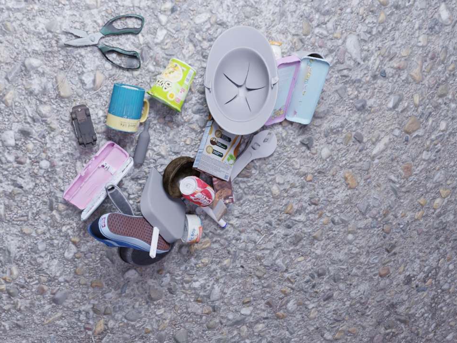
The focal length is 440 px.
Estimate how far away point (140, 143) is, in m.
1.14
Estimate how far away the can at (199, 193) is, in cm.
118.5
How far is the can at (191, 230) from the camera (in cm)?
126.1
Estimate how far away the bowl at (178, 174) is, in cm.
119.5
